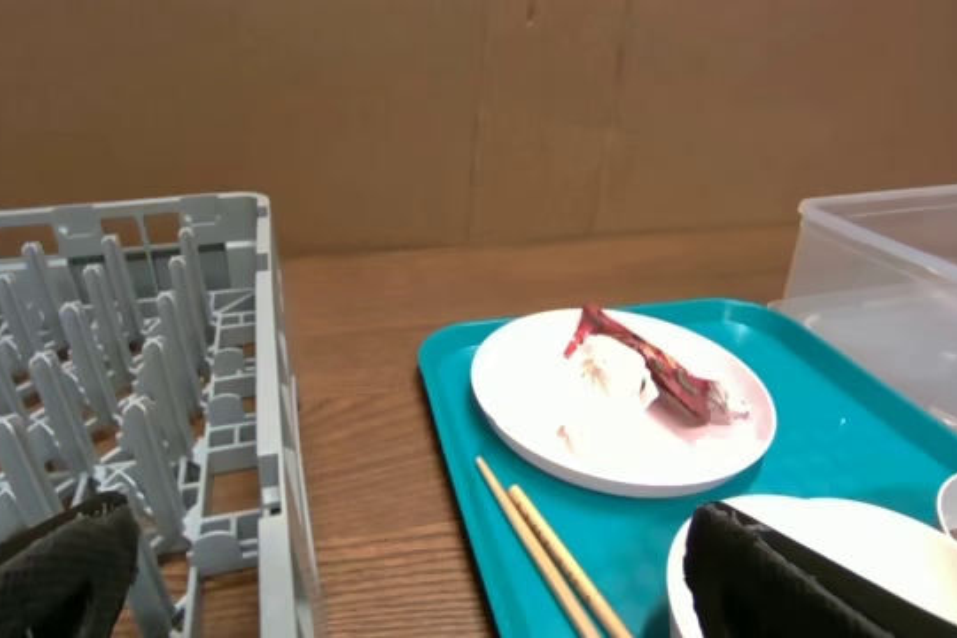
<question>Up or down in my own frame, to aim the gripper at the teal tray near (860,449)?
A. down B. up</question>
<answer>A</answer>
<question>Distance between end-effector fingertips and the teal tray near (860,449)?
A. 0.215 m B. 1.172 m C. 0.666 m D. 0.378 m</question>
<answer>D</answer>
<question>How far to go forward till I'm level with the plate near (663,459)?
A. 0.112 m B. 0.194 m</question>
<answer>B</answer>
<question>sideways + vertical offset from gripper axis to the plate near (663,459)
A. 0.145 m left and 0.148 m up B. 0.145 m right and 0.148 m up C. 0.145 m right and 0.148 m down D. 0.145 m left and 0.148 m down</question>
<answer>C</answer>
